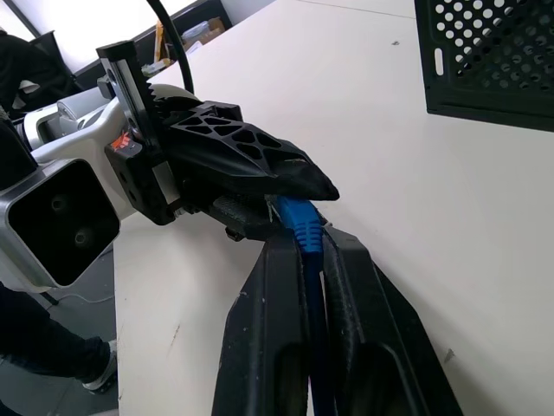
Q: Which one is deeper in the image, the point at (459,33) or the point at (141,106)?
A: point at (459,33)
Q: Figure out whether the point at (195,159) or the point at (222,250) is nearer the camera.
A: point at (195,159)
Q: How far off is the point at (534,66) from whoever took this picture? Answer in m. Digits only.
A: 0.187
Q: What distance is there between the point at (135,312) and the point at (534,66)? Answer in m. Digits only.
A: 0.291
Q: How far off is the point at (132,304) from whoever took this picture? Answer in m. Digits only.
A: 0.245
